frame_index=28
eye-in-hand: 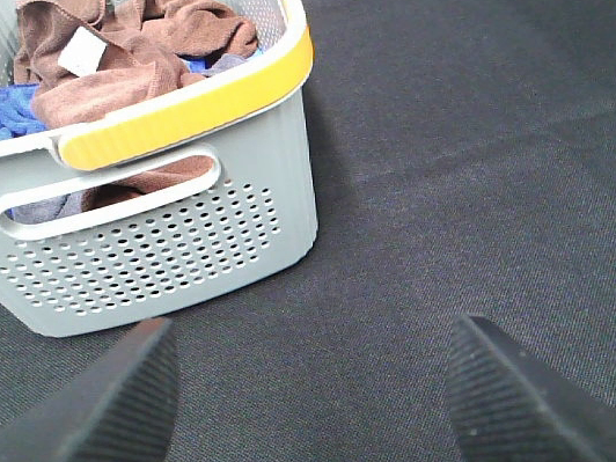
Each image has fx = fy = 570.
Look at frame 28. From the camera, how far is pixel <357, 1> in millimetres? 665 millimetres
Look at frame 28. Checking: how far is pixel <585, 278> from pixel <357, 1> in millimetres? 421 millimetres
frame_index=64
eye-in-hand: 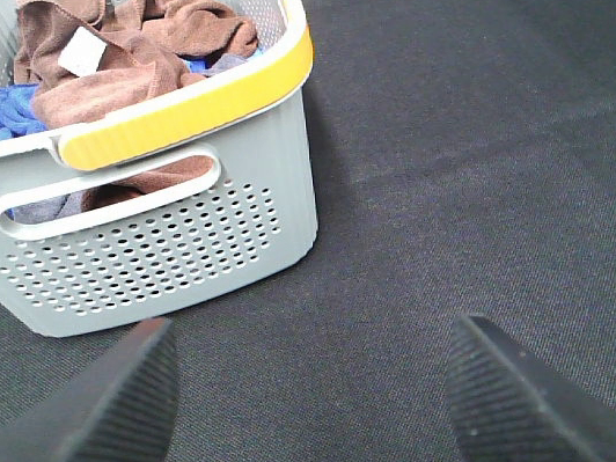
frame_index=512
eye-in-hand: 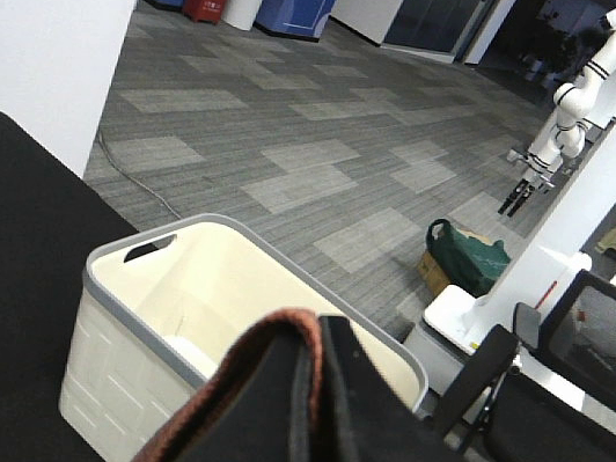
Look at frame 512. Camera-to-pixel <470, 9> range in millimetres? 7524 millimetres
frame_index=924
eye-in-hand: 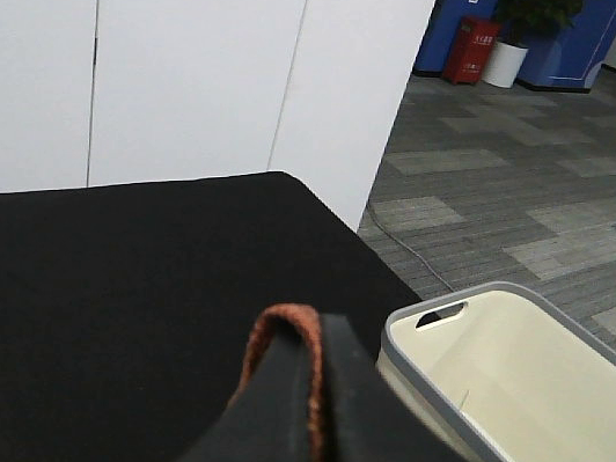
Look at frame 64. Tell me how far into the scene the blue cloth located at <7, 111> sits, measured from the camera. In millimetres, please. 474 millimetres
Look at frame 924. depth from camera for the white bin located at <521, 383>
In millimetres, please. 734 millimetres
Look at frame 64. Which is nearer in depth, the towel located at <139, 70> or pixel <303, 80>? pixel <303, 80>
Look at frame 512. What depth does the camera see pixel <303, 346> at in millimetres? 101 millimetres
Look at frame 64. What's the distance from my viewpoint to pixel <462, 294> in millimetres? 410 millimetres
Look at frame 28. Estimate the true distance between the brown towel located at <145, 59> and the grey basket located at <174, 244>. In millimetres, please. 198 millimetres
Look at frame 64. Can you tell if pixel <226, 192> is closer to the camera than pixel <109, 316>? yes
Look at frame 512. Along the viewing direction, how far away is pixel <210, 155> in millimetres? 3013 millimetres
